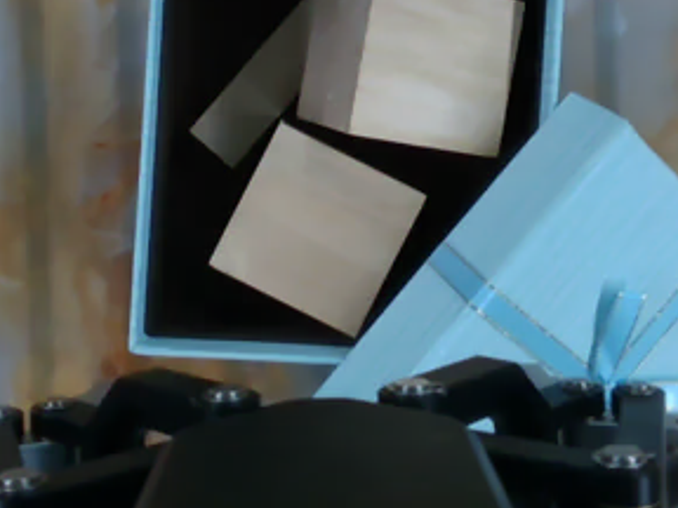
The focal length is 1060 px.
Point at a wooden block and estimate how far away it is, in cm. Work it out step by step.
Pixel: (309, 243)
Endpoints: (246, 194), (389, 265)
Apparent span = sqrt((389 - 246)^2 + (265 - 194)^2) = 160 px
Physical span ≈ 5.8 cm
Depth = focal length * physical span / apparent span = 1060 * 5.8 / 160 = 38.4 cm
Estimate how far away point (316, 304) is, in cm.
38.7
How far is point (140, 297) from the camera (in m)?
0.380
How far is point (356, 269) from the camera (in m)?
0.387
